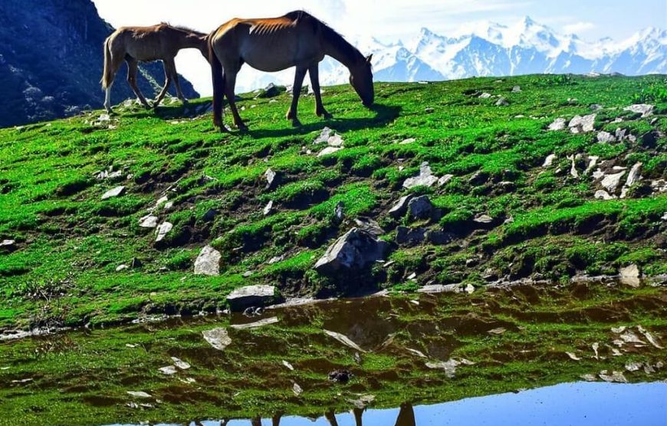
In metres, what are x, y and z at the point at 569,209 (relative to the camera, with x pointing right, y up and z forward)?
(6.18, 0.10, 19.89)

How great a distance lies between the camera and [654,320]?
47.3ft

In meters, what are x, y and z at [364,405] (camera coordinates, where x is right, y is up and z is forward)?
(0.49, -3.03, 11.96)

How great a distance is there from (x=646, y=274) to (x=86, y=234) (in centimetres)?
1686

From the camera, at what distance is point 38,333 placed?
62.8ft

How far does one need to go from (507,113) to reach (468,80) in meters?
8.27

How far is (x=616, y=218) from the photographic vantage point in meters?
19.0

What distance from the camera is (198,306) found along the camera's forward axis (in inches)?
768

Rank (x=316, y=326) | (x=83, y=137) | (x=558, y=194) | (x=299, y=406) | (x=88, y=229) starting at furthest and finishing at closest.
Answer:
(x=83, y=137) → (x=88, y=229) → (x=558, y=194) → (x=316, y=326) → (x=299, y=406)

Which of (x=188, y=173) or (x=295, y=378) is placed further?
(x=188, y=173)

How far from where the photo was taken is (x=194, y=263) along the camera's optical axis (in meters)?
21.9

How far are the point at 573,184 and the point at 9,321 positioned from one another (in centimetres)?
1553

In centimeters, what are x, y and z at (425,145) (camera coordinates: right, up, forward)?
(299, 220, 2473)

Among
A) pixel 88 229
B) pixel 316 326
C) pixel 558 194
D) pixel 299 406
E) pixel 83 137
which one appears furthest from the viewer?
pixel 83 137

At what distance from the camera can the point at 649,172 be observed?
2028cm

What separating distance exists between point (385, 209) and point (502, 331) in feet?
24.5

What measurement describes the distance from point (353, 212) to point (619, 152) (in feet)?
25.2

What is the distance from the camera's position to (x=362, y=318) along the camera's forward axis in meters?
17.2

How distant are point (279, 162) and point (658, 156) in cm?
1187

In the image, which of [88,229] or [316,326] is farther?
[88,229]

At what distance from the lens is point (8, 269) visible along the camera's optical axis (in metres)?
22.6

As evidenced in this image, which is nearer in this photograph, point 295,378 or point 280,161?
point 295,378

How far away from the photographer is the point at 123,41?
38.0 meters
